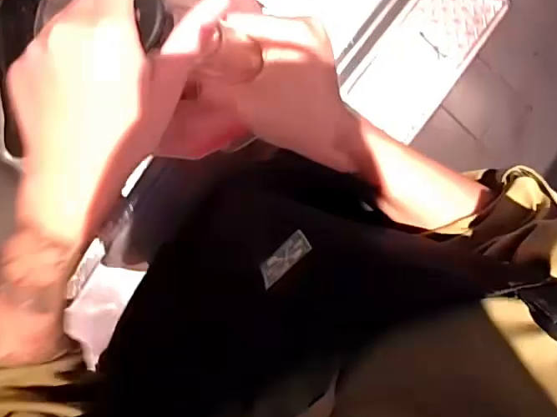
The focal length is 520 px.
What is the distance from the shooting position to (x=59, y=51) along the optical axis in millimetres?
221

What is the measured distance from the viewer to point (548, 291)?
21.9 centimetres

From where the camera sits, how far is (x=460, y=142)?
1367 millimetres

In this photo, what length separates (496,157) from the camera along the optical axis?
4.457ft

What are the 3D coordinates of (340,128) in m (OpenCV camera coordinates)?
(0.038, -0.049, 0.314)

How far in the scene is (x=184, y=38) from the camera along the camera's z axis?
9.82 inches

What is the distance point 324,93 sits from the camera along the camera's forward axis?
0.306 m

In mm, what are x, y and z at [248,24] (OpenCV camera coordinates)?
(-18, -111, 296)

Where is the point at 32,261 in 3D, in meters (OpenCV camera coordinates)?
(-0.131, 0.028, 0.253)

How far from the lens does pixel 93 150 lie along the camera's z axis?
233 mm

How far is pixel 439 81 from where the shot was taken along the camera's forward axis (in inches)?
53.63

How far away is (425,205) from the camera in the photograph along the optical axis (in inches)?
14.02
